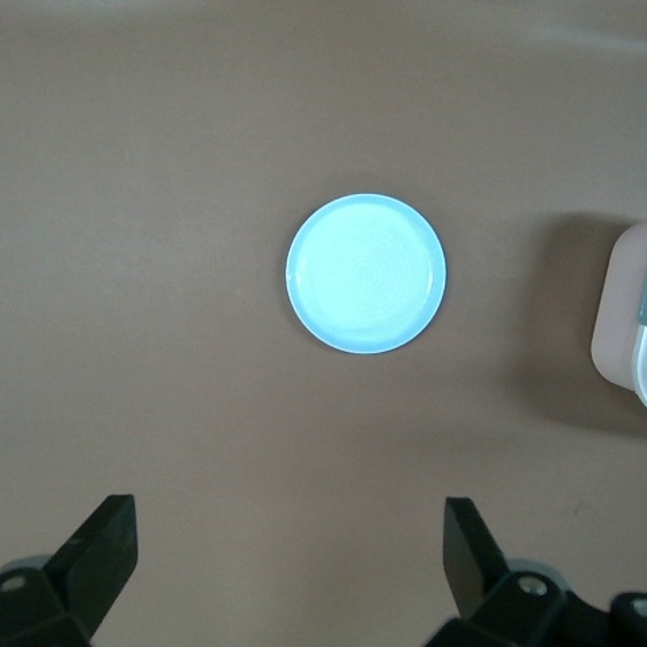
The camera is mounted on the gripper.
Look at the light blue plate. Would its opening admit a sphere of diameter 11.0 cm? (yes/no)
Yes
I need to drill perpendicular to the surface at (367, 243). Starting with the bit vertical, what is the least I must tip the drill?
About 1 deg
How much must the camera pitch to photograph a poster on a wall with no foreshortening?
About 87 deg
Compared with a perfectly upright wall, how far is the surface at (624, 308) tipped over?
About 9 deg
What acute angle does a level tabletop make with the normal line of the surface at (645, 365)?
About 44 deg
